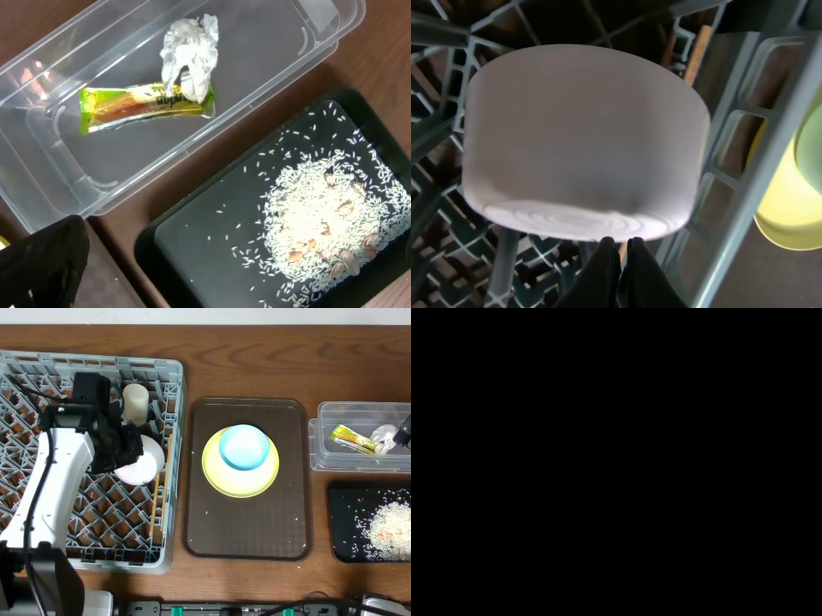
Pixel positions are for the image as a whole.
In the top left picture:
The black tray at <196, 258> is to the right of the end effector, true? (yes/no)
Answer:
No
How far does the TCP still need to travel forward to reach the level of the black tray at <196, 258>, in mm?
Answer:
185 mm
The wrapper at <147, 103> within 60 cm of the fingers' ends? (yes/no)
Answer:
Yes
